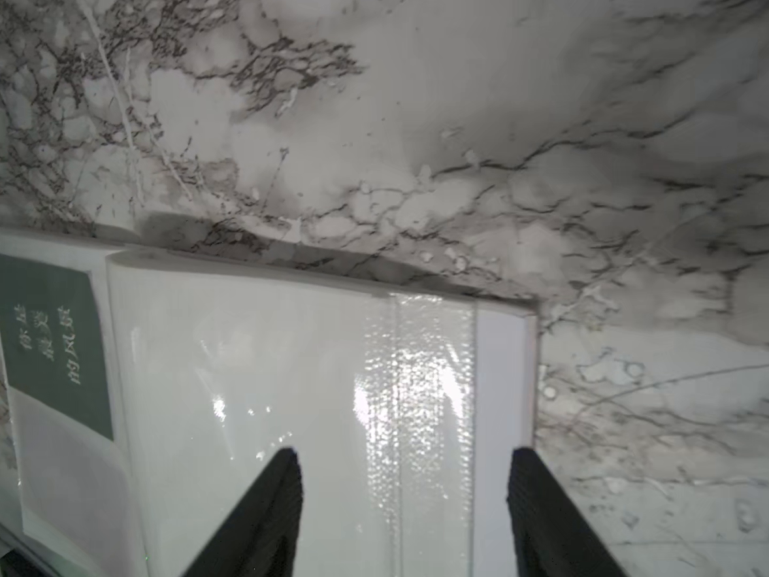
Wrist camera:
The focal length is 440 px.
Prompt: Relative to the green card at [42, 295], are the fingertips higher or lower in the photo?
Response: lower

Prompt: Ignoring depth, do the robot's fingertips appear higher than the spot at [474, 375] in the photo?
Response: no

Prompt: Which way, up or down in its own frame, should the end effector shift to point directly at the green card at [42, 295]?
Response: down

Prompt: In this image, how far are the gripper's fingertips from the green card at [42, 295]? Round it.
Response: 31 cm

